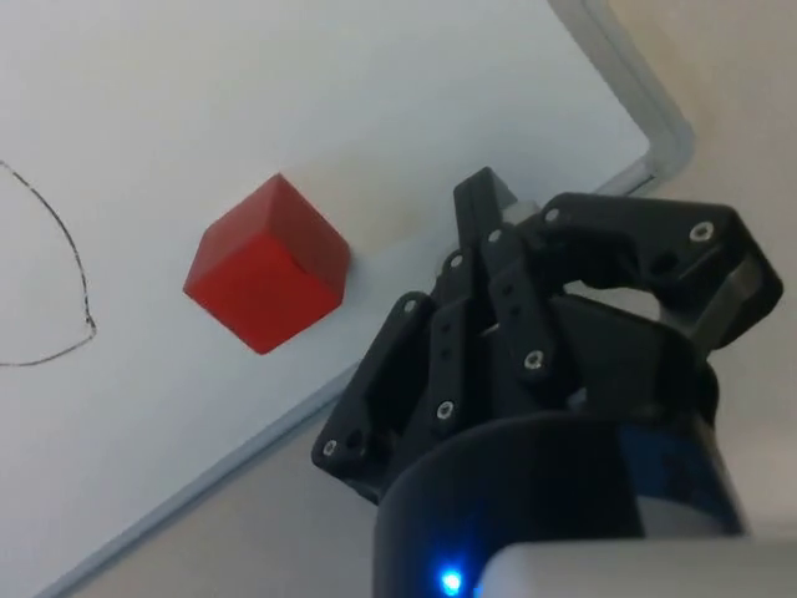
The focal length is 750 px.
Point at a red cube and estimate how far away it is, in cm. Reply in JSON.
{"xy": [265, 263], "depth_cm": 30.9}
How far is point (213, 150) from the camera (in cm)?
33.6
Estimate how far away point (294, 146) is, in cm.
33.5
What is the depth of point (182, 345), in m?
0.403
